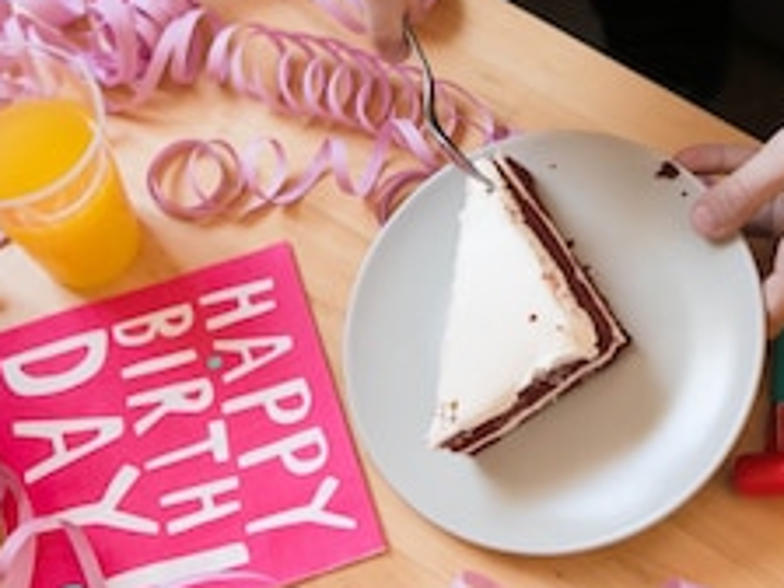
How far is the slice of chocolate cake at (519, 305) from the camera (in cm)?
90.9
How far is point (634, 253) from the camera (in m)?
0.93
